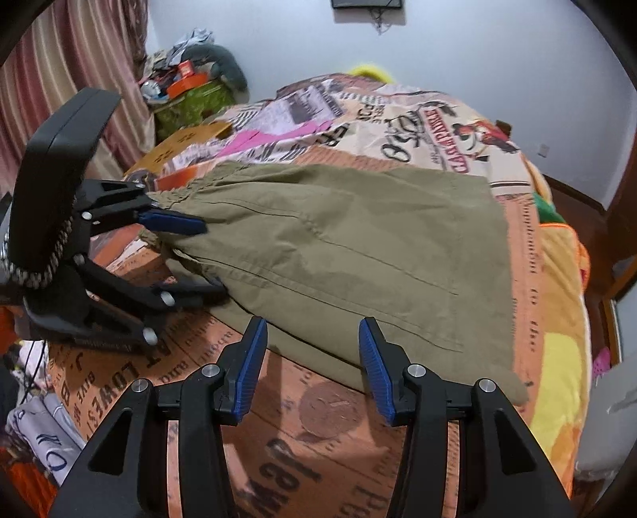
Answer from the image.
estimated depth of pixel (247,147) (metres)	0.51
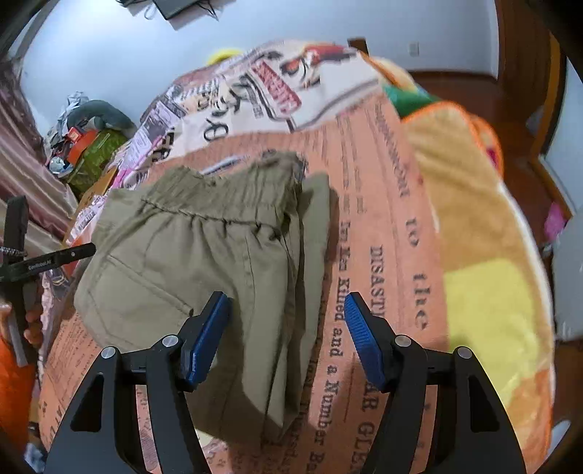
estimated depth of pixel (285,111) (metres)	0.31
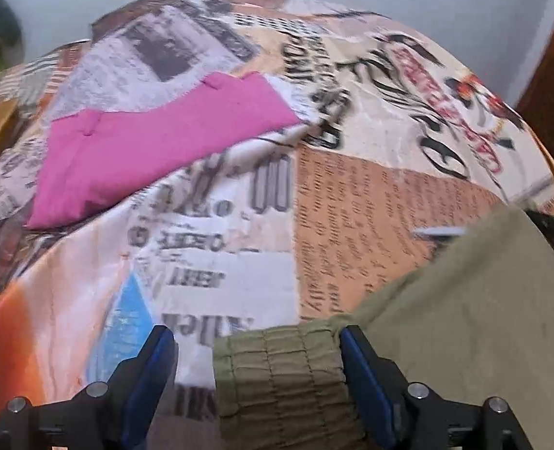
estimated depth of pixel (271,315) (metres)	0.14
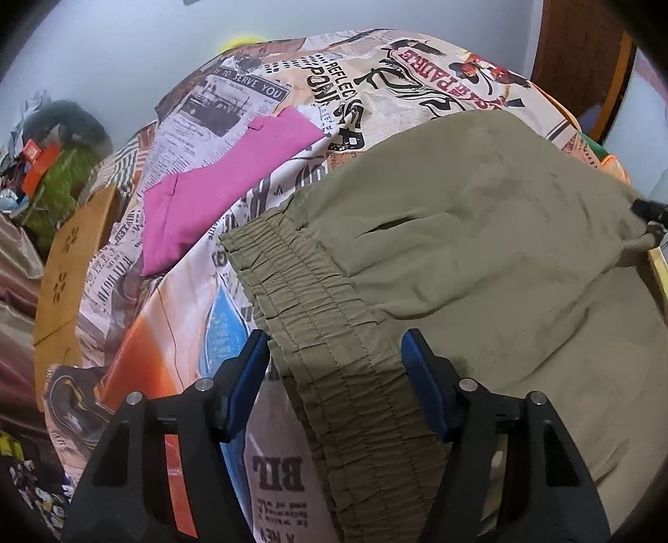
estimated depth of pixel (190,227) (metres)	0.23
